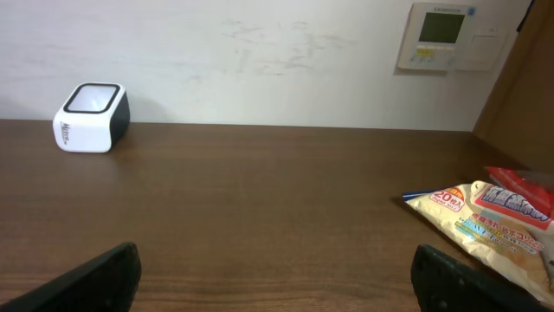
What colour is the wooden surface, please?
Dark brown

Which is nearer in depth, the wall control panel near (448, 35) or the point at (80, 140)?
The point at (80, 140)

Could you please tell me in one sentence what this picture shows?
A dark brown wooden surface holds a small white boxy device and some snack-like packets, with a control panel on the pale wall behind.

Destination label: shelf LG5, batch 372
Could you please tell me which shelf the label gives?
The label gives shelf LG5.

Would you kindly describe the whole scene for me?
A brown wood-grain surface stretches back to a pale, scuffed wall, with a white boxy device on the left and cream and red packets on the right. A panel with a small screen is mounted on the wall at the upper right. The dark tips of a gripper reach in from the two lower corners.

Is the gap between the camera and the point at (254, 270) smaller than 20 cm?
No

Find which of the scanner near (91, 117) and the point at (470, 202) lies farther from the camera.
The scanner near (91, 117)

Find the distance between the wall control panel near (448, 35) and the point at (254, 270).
About 59.5 cm

